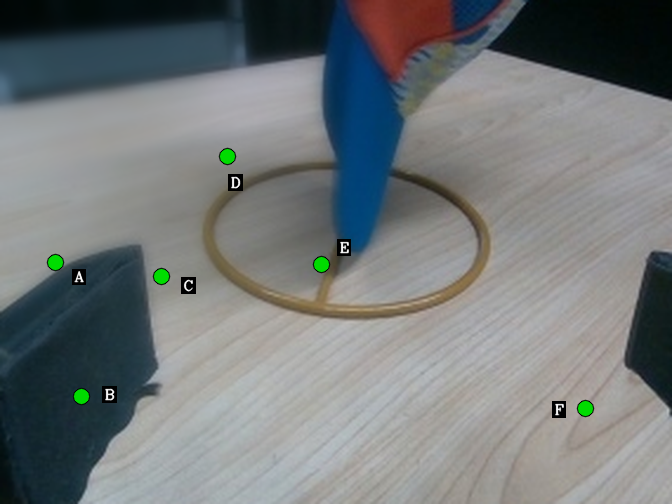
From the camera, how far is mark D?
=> approximately 14.3 inches
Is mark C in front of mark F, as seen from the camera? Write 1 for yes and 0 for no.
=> 0
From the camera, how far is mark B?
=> approximately 2.8 inches
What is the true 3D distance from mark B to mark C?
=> approximately 7.1 inches
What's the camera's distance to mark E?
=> approximately 10.2 inches
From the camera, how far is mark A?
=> approximately 9.9 inches
